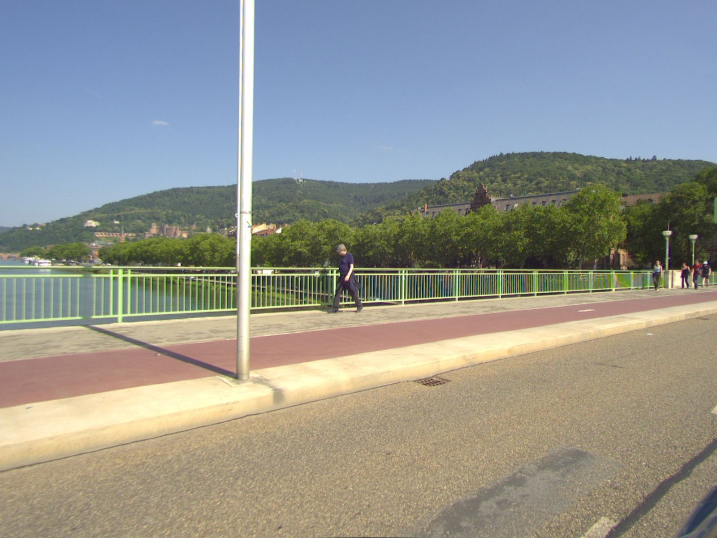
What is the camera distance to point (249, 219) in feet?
16.7

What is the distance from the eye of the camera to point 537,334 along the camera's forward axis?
8.41 metres

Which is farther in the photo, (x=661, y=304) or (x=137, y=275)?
(x=661, y=304)

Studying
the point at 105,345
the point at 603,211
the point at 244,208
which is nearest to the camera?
the point at 244,208

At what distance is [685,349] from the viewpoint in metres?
8.06

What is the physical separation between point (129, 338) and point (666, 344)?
9654 millimetres

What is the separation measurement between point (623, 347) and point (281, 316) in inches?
271

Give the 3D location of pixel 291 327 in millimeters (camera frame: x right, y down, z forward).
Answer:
(-1265, 1064, 8497)

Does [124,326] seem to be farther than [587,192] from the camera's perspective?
No

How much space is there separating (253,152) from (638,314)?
37.3 ft

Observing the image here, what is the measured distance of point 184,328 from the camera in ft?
26.8

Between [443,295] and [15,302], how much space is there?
10.8m

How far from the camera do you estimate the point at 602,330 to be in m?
9.51

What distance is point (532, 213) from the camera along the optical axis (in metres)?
75.0

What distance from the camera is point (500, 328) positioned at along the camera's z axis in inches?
348

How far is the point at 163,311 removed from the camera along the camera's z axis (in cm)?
908

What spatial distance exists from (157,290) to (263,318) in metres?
2.13

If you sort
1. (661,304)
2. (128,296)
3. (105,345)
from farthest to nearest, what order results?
(661,304) > (128,296) > (105,345)

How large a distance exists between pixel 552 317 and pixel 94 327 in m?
9.83

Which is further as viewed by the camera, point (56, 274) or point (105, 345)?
point (56, 274)

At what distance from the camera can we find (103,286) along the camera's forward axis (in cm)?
844

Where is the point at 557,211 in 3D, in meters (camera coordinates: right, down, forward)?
(34.00, -9.41, 74.81)

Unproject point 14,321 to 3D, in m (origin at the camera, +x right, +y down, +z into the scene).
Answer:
(-5.78, 0.84, 7.65)
